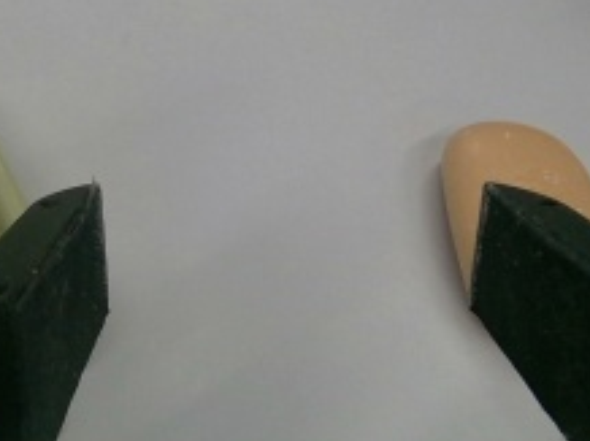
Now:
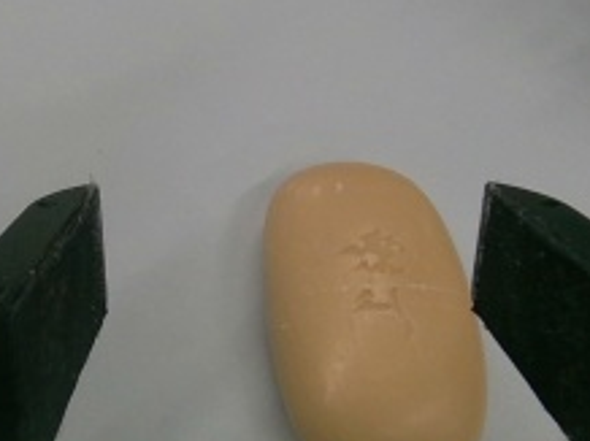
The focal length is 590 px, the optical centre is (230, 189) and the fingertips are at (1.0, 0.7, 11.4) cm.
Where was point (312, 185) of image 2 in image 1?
[484, 133]
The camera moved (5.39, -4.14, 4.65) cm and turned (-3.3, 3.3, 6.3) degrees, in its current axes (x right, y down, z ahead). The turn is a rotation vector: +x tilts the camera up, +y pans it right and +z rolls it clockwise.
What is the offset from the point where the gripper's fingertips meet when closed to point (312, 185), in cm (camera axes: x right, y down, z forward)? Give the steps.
In image 1: (484, 133)
Lens distortion: small
Corrected for the turn = (484, 133) rotated by (3.3, -3.3, -6.3) degrees = (437, 75)
Shift in x = 437 - 312 = 125 px
Pixels from centre = 437 - 230 = 207 px
Depth = (focal length * move right - pixels from centre * move ahead) / shift = (590 * 5.39 - 207 * 4.65) / 125 = (3180.1 - 962.55) / 125 = 2217.55 / 125 = 17.7 cm
Right of the camera = (x - centre x) * depth / focal length = (312 - 230) * 17.7 / 590 = 2.5 cm
Down from the camera = (y - centre y) * depth / focal length = (185 - 189) * 17.7 / 590 = -0.1 cm
From the fingertips = (right, down, depth) - fingertips = (2.5, -0.1, 17.7) - (1.0, 0.7, 11.4) = (1.5, -0.8, 6.3) cm
If I closed now, would that point be between the fingertips? no
